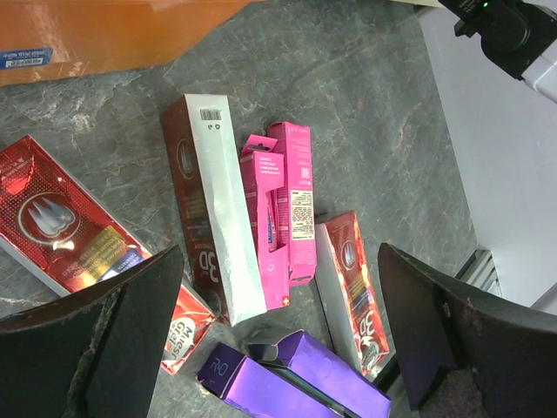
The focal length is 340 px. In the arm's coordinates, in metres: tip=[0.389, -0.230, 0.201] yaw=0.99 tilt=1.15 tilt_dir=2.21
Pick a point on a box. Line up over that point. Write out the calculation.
Box: at (196, 122)
Spot straight below the gripper: (148, 258)
Gap right in the picture ≈ 0.013 m
Gap up in the picture ≈ 0.108 m
Picture right, in the arm's axes = (cos(yaw), sin(yaw)) = (cos(0.99), sin(0.99)) = (0.549, 0.836)
Picture up, in the arm's axes = (-sin(yaw), cos(yaw)) = (-0.836, 0.549)
Move = gap right × picture right + gap up × picture up = 0.013 × (0.549, 0.836) + 0.108 × (-0.836, 0.549) = (-0.083, 0.070) m
New position = tip + move = (0.389, -0.230) + (-0.083, 0.070) = (0.306, -0.160) m
Distance to move = √((-0.083)² + 0.070²) = 0.109 m
Lined up already (within 0.02 m)? 0.109 ≥ 0.02, so no
